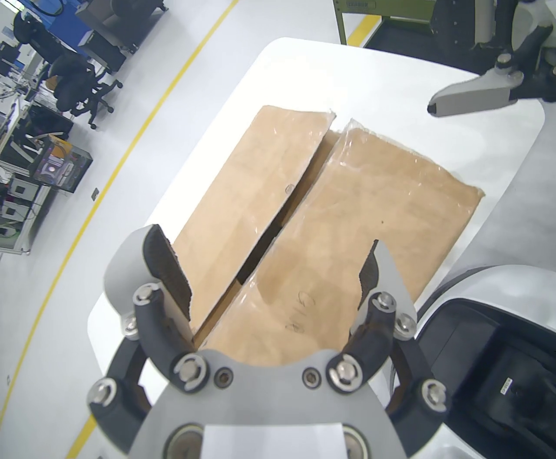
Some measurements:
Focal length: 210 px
So is point (232,102) further from the camera than 400 millimeters, would you say?
Answer: Yes.
So is point (220,159) further from the camera than 1000 millimeters, would you say?
Answer: No.
So is point (220,384) further from the camera than 90 millimeters, would you say?
Answer: No.
So is point (75,430) further from the camera than 900 millimeters, would you say?
Answer: Yes.
So is point (214,297) further from the camera than 100 millimeters, would you say?
Answer: Yes.
So is point (450,155) further from the camera than 600 millimeters, would you say?
Answer: No.
